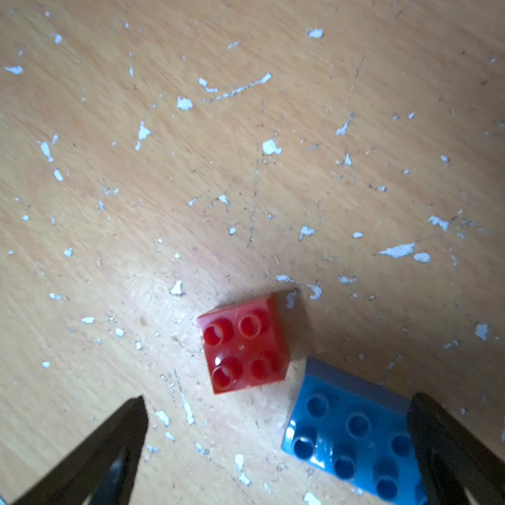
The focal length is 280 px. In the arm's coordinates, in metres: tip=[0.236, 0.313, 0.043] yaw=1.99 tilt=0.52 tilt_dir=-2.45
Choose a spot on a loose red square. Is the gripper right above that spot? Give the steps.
Loose red square: pixel (243, 346)
Going straight down, the gripper lands at: (278, 388)
Offset right in the picture ≈ -0.015 m
Offset up in the picture ≈ 0.015 m
Picture right, in the arm's axes = (cos(yaw), sin(yaw)) = (cos(1.99), sin(1.99)) = (-0.407, 0.913)
Picture up, in the arm's axes = (-sin(yaw), cos(yaw)) = (-0.913, -0.407)
Move = offset right × picture right + offset up × picture up = -0.015 × (-0.407, 0.913) + 0.015 × (-0.913, -0.407) = (-0.008, -0.020) m
Goal = tip + move = (0.236, 0.313) + (-0.008, -0.020) = (0.228, 0.293) m
Distance to move = √((-0.008)² + (-0.020)²) = 0.022 m
Lined up (within 0.02 m)? 0.022 ≥ 0.02, so no
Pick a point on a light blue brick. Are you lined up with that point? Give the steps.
Light blue brick: pixel (351, 437)
Going straight down, the gripper lands at: (278, 388)
Offset right in the picture ≈ 0.028 m
Offset up in the picture ≈ -0.014 m
Picture right, in the arm's axes = (cos(yaw), sin(yaw)) = (cos(1.99), sin(1.99)) = (-0.407, 0.913)
Picture up, in the arm's axes = (-sin(yaw), cos(yaw)) = (-0.913, -0.407)
Move = offset right × picture right + offset up × picture up = 0.028 × (-0.407, 0.913) + (-0.014) × (-0.913, -0.407) = (0.001, 0.031) m
Goal = tip + move = (0.236, 0.313) + (0.001, 0.031) = (0.237, 0.344) m
Distance to move = √(0.001² + 0.031²) = 0.031 m
Lined up (within 0.02 m)? 0.031 ≥ 0.02, so no
